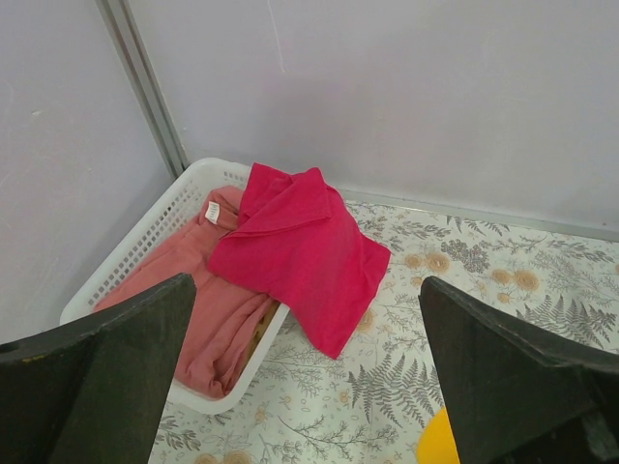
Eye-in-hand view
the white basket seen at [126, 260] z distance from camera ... 54 centimeters
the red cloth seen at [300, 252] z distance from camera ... 52 centimeters
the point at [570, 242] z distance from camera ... 67 centimeters
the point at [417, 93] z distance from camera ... 55 centimeters
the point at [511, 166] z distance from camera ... 62 centimeters
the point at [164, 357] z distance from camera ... 12 centimeters
